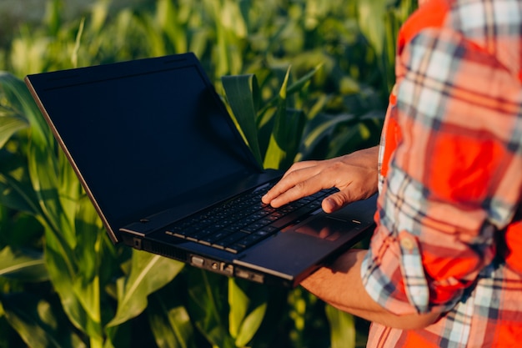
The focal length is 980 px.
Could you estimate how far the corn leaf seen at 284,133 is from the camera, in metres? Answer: 1.50 m or so.
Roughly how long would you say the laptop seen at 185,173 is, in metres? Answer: Approximately 0.44 m.
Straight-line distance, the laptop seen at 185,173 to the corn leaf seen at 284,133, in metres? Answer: Roughly 0.25 m in a straight line.
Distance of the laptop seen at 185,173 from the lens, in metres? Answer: The depth is 1.30 m.
